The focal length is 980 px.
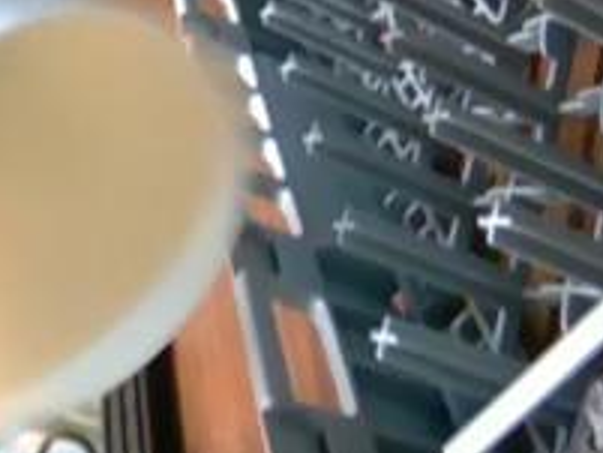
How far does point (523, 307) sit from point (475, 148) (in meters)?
0.080

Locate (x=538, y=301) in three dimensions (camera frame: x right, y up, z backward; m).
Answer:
(0.082, -0.025, -0.387)

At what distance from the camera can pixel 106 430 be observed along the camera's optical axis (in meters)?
0.664

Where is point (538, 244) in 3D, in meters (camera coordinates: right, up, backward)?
(0.065, -0.004, -0.302)

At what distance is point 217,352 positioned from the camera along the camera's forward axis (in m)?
0.605

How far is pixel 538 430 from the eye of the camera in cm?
27.8

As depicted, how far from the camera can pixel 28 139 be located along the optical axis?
0.144 metres

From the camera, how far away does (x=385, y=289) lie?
447mm

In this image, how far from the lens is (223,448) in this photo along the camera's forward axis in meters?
0.568

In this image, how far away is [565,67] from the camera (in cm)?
41.5

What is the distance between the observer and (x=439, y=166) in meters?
0.473

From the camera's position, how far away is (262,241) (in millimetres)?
422

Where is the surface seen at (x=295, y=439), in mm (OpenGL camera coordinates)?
(-4, -71, -350)
